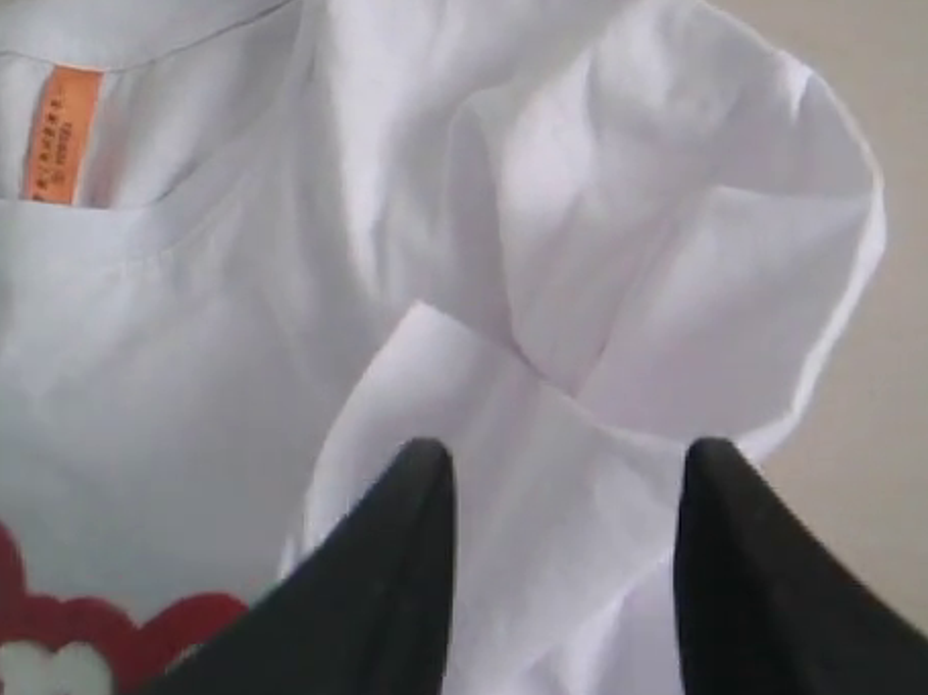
> What's the minimum gripper opening that fits around the small orange neck tag?
a) 2 cm
b) 3 cm
a
> Compute the depth of the white T-shirt in camera coordinates.
a) 13 cm
b) 3 cm
c) 25 cm
d) 7 cm
c
